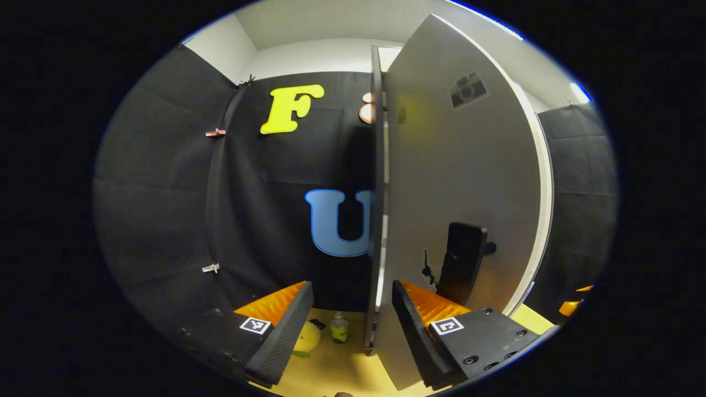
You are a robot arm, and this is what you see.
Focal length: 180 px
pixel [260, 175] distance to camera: 662 mm.
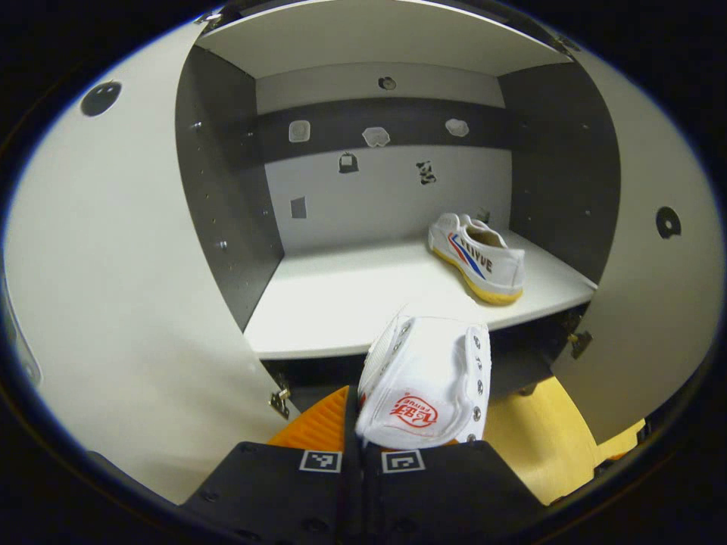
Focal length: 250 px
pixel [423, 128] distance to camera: 358 mm.
